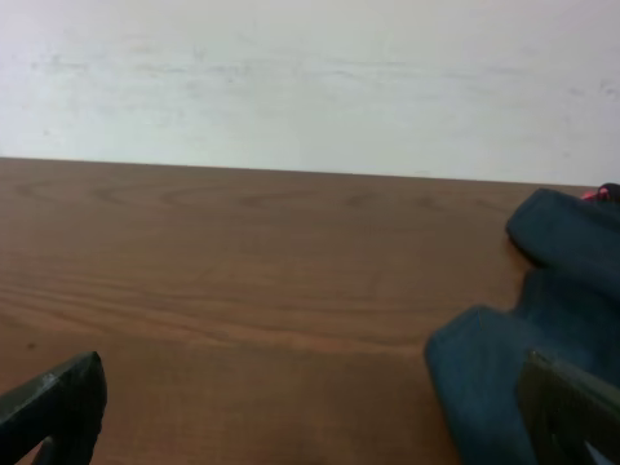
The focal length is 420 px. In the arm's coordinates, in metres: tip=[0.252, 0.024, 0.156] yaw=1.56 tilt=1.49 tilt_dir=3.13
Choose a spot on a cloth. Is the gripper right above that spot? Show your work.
Cloth: pixel (619, 310)
Going straight down, the gripper lands: below the picture
Offset right in the picture ≈ 0.239 m
Offset up in the picture ≈ 0.186 m
Picture right, in the arm's axes = (cos(yaw), sin(yaw)) = (cos(1.56), sin(1.56)) = (0.011, 1.000)
Picture up, in the arm's axes = (-sin(yaw), cos(yaw)) = (-1.000, 0.011)
Move = offset right · picture right + offset up · picture up = 0.239 · (0.011, 1.000) + 0.186 · (-1.000, 0.011) = (-0.183, 0.241) m
New position = tip + move = (0.252, 0.024) + (-0.183, 0.241) = (0.069, 0.265) m
Distance to move = √((-0.183)² + 0.241²) = 0.303 m
Lined up (within 0.02 m)? 0.303 ≥ 0.02, so no
